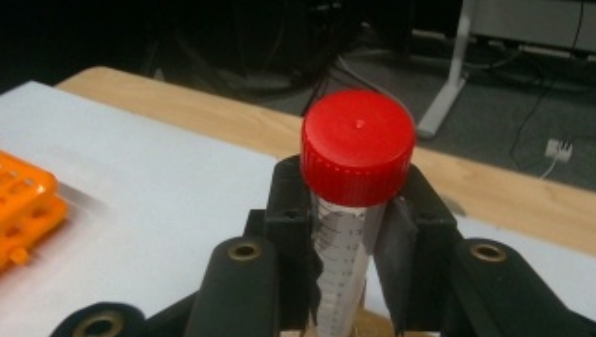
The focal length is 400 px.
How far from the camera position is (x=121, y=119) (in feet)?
1.515

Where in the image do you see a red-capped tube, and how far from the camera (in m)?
(354,212), 0.079 m

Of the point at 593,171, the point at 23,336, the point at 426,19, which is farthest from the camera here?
the point at 426,19

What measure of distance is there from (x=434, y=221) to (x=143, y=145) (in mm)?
394

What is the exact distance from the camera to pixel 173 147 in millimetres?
414

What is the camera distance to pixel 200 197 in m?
0.356

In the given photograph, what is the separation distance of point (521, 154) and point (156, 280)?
132.2cm

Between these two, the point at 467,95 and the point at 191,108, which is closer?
the point at 191,108

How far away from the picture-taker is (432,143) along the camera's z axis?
4.527 feet

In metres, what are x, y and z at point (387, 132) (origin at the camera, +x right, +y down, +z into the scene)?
(0.017, -0.007, 0.074)

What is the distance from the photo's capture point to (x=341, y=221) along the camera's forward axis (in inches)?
3.20

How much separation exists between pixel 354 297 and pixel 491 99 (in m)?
1.661

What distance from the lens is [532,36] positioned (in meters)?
1.387

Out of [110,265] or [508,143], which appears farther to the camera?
[508,143]

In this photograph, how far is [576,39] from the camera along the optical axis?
1.324 metres

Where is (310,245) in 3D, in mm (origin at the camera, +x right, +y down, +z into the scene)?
(2, 15, 79)

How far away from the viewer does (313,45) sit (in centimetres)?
168.3

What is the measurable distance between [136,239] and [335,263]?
0.271 meters
